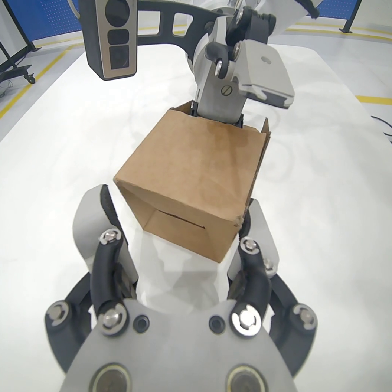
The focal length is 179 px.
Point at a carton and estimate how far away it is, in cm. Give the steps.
Position in the image: (196, 171)
Endpoints: (139, 145), (251, 195)
Apparent size = sqrt((251 - 139)^2 + (195 - 145)^2) = 123 px
Real size ≈ 8.1 cm
Depth = focal length * real size / apparent size = 179 * 8.1 / 123 = 11.8 cm
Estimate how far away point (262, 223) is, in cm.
10.1
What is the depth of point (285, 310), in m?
0.072
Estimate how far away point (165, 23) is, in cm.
15.1
